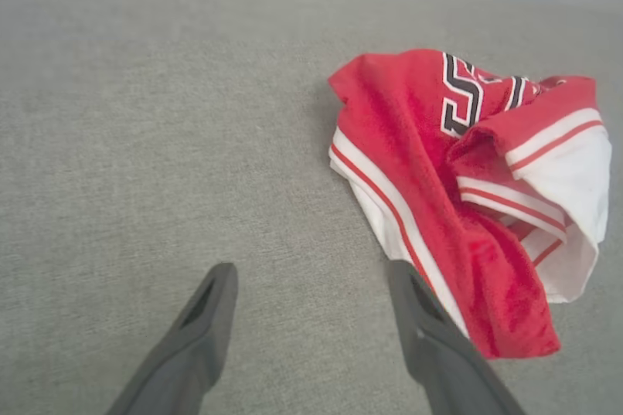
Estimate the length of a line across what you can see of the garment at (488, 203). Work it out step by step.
Real size: about 13.6 cm
Edge pixels: (359, 203), (607, 203)
Apparent size = 607 - 359 = 248 px
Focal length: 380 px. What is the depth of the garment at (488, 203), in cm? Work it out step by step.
Distance = focal length * real size / apparent size = 380 * 13.6 / 248 = 20.8 cm
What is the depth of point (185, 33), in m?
0.28
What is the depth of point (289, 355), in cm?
19.7
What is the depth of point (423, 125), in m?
0.22
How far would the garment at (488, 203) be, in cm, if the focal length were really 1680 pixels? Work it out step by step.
Distance = focal length * real size / apparent size = 1680 * 13.6 / 248 = 92.1 cm
